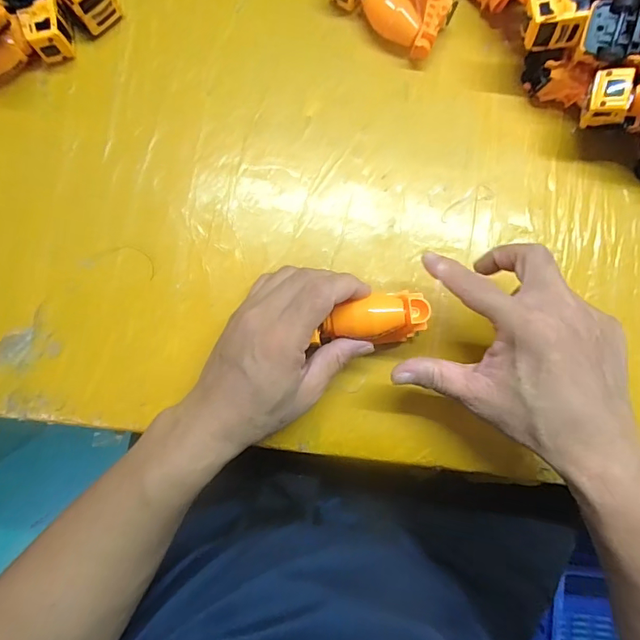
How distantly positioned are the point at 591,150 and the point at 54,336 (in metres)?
0.472

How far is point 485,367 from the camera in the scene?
11.74 inches

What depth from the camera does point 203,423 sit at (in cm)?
30.7

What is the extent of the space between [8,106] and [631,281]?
542mm

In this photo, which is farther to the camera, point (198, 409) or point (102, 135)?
point (102, 135)

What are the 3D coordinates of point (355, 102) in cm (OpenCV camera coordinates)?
(3.1, -18.8, 38.7)

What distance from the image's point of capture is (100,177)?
0.374 meters

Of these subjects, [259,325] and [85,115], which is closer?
[259,325]

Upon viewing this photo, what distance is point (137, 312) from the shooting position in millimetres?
365

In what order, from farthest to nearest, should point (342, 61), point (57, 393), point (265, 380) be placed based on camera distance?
point (342, 61)
point (57, 393)
point (265, 380)

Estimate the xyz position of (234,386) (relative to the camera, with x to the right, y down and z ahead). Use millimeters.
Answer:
(-56, 43, 300)

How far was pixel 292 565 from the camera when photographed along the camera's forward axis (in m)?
0.312

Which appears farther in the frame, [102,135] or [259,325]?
[102,135]

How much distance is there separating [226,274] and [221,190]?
7.1 centimetres

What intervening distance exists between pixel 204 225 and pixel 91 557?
0.809ft

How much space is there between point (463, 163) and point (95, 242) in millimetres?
313

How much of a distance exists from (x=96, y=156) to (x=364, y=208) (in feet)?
0.745

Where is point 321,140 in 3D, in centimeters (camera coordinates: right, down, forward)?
(0.1, -15.3, 38.3)

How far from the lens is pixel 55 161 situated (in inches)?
14.69

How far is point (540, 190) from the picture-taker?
38.8cm

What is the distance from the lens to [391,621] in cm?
27.6

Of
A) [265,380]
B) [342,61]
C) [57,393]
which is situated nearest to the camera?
[265,380]

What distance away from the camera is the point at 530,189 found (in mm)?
387
